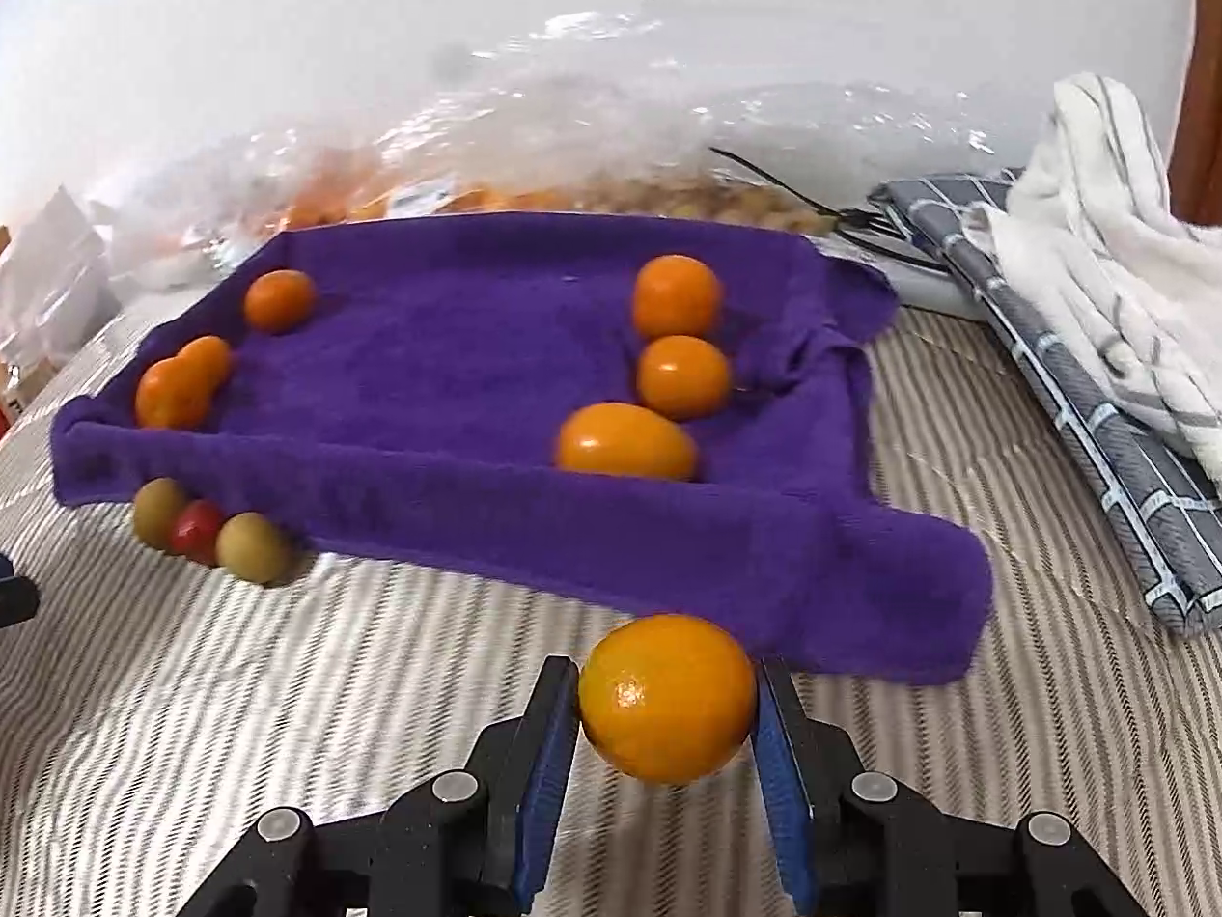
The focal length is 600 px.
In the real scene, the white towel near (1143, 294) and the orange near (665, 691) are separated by 0.262 m, point to point.
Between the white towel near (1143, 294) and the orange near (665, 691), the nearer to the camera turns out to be the orange.
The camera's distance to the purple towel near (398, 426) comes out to 0.215 m.
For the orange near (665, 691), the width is 0.032 m.
